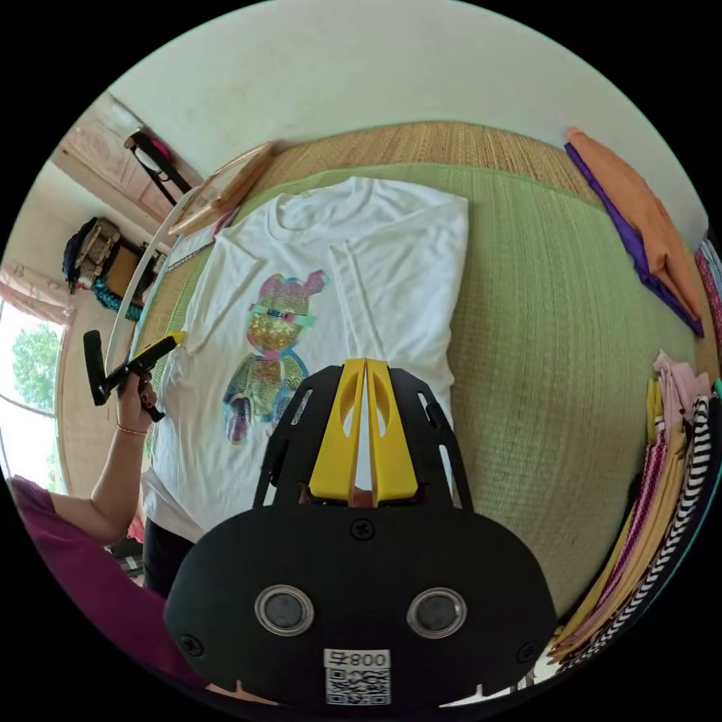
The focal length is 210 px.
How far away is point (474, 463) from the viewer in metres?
0.165

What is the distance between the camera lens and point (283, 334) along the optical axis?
257 mm

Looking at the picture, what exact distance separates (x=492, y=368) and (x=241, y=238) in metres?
0.485

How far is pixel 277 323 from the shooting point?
0.865 ft

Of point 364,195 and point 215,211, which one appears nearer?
point 364,195

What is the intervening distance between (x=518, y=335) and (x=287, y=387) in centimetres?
25.6

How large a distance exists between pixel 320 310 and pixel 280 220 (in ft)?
0.753

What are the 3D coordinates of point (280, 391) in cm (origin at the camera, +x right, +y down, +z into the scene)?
(-10.0, 3.0, 23.9)

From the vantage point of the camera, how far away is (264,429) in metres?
0.235

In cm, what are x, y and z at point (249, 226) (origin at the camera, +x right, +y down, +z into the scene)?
(-23.6, -28.5, 34.2)

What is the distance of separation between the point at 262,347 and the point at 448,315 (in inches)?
9.03

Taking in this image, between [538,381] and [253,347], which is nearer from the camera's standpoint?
[538,381]

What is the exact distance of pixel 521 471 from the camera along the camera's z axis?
150 millimetres

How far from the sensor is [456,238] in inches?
8.37

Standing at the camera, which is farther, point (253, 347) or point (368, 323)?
point (253, 347)

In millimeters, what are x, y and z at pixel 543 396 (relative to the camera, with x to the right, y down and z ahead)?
(170, 29, 157)

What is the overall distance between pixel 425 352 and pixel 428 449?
0.450ft

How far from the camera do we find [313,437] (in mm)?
75

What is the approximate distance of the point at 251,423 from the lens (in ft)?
0.795

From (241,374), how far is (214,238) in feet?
1.260

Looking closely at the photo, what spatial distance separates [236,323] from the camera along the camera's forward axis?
290 millimetres

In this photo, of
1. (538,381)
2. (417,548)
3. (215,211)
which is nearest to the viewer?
(417,548)

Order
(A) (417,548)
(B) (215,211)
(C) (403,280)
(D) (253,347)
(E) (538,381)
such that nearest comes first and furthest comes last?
(A) (417,548) → (E) (538,381) → (C) (403,280) → (D) (253,347) → (B) (215,211)
